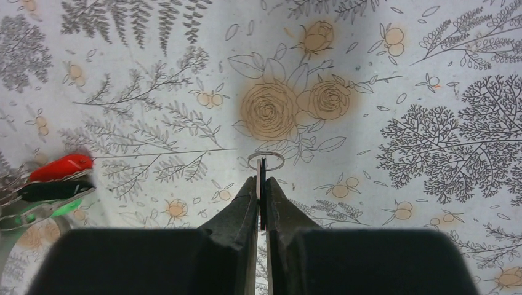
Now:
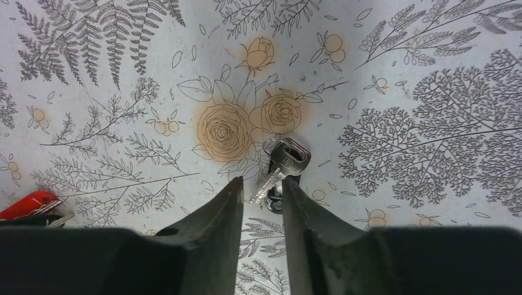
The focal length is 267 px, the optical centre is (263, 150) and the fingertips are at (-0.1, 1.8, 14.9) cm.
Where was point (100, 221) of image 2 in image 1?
[126, 186]
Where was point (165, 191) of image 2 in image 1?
[199, 163]
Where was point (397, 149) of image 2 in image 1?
[436, 146]
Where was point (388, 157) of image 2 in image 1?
[425, 153]
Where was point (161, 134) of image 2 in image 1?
[203, 106]
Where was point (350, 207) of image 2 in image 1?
[380, 197]
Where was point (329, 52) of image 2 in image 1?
[388, 45]
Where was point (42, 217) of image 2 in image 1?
[73, 181]
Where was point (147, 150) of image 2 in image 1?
[186, 120]
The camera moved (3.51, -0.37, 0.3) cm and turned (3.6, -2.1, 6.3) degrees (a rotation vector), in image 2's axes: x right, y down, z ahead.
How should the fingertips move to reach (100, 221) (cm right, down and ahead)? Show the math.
In image 1: (126, 186)
Lens distortion: small
Without the rotation = (126, 186) rotated by (-3.6, 2.1, -6.3) degrees = (142, 217)
Shift in x = 142 − 100 = 42 px
Pixels from centre = 142 − 263 = -121 px
Depth = (focal length × move right − pixels from centre × move ahead) ÷ shift = (267 × 3.51 − (-121) × 0.3) ÷ 42 = (937.17 − (-36.3)) ÷ 42 = 973.47 ÷ 42 = 23.2 cm
Right of the camera ≈ -14.3 cm
Down from the camera ≈ 6.3 cm
From the fingertips = (right, down, depth) − fingertips = (-14.3, 6.3, 23.2) − (-0.1, 1.8, 14.9) = (-14.2, 4.5, 8.3) cm
If I closed now, would that point be between the fingertips? no
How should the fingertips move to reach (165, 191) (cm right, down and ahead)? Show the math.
In image 1: (199, 163)
Lens distortion: small
Without the rotation = (199, 163) rotated by (-3.6, 2.1, -6.3) degrees = (212, 186)
Shift in x = 212 − 165 = 47 px
Pixels from centre = 212 − 263 = -51 px
Depth = (focal length × move right − pixels from centre × move ahead) ÷ shift = (267 × 3.51 − (-51) × 0.3) ÷ 47 = (937.17 − (-15.3)) ÷ 47 = 952.47 ÷ 47 = 20.3 cm
Right of the camera = (x − centre x) × depth ÷ focal length = (165 − 263) × 20.3 ÷ 267 = -7.5 cm
Down from the camera = (y − centre y) × depth ÷ focal length = (191 − 150) × 20.3 ÷ 267 = 3.1 cm
From the fingertips = (right, down, depth) − fingertips = (-7.5, 3.1, 20.3) − (-0.1, 1.8, 14.9) = (-7.4, 1.3, 5.4) cm
If I closed now, would that point be between the fingertips? no
